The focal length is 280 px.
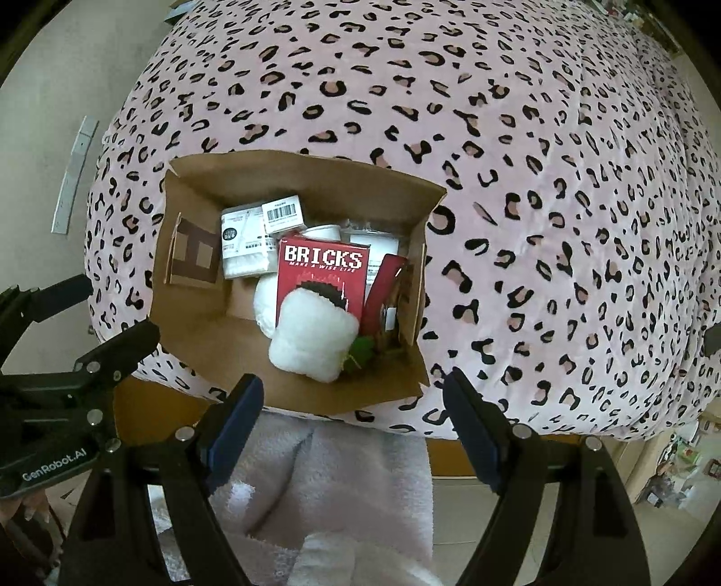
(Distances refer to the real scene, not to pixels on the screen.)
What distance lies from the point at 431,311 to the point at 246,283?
0.193 metres

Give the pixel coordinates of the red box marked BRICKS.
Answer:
(322, 275)

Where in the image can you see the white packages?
[244,246]

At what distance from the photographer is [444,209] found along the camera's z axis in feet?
0.877

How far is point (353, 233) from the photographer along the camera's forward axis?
258mm

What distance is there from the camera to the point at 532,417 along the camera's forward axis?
27.1cm

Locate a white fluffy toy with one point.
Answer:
(313, 341)

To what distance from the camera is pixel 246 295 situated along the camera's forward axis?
0.900 feet

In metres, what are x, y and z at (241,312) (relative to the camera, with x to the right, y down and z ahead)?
(-0.126, 0.007, 0.276)

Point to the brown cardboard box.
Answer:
(194, 316)

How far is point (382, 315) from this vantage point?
0.834 feet

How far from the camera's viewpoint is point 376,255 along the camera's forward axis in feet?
0.841

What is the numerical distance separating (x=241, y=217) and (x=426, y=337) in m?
0.219

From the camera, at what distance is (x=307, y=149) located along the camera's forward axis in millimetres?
271

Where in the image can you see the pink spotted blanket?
[541, 180]

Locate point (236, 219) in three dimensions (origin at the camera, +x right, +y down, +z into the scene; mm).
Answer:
(-120, -84, 241)

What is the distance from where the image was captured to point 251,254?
24.4cm
